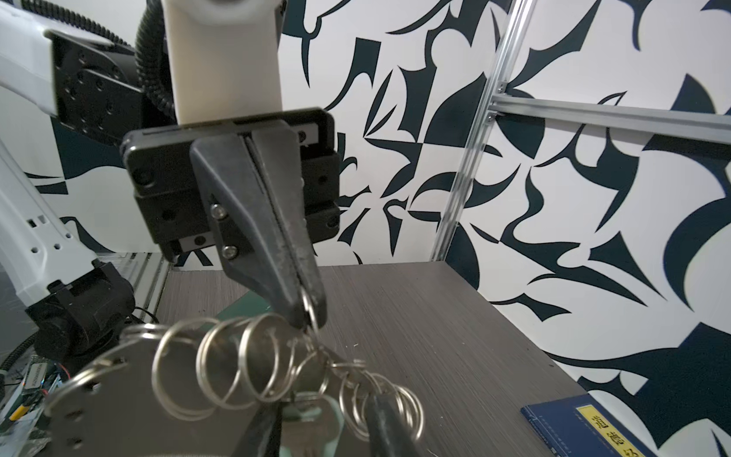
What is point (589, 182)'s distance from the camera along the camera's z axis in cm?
59.9

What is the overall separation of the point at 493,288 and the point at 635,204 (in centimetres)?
31.4

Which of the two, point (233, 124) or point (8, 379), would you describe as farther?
point (8, 379)

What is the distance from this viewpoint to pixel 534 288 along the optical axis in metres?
0.68

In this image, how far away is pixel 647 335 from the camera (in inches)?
20.52

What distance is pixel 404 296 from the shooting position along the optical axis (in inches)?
26.62

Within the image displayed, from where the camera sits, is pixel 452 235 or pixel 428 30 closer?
pixel 428 30

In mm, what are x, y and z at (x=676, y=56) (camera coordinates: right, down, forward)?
(448, -233, 507)

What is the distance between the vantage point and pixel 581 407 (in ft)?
1.61

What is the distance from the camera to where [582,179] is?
60.8 cm

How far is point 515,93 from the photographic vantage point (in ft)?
2.41

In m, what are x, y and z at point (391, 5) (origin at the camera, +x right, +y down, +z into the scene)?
(0.046, -0.416, 0.614)

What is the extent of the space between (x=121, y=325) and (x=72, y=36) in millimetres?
291

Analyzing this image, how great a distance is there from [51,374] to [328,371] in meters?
0.44

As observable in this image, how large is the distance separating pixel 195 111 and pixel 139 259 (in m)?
0.62

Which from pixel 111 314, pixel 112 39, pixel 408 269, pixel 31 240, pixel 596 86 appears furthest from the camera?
pixel 408 269

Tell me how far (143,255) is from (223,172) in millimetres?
659

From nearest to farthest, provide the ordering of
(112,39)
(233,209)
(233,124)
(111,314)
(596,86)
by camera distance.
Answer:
1. (233,209)
2. (233,124)
3. (112,39)
4. (111,314)
5. (596,86)

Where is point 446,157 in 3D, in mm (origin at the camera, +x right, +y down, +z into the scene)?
(206, -173, 818)

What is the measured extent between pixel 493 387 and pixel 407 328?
16.2 cm

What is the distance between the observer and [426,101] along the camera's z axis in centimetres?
73.0

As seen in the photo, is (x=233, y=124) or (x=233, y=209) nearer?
(x=233, y=209)

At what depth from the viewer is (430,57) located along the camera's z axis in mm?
690
